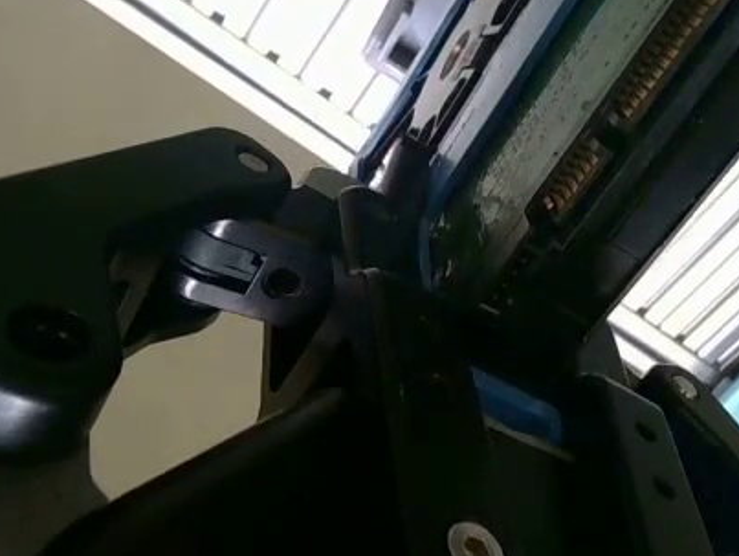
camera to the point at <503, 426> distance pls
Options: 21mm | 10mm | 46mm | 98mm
98mm
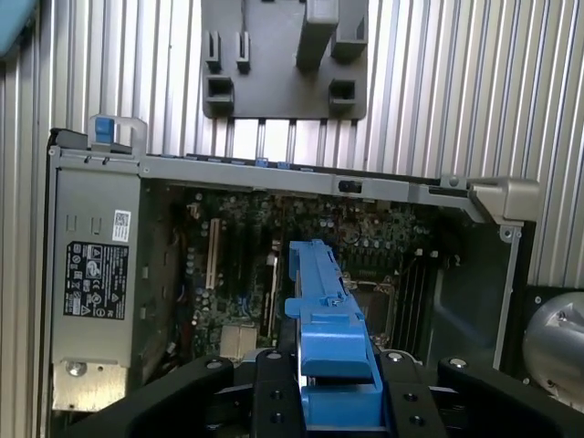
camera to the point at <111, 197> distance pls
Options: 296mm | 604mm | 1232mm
296mm
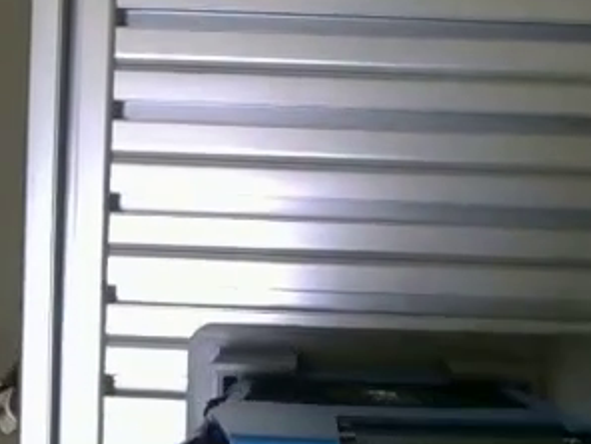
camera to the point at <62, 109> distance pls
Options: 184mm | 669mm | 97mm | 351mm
351mm
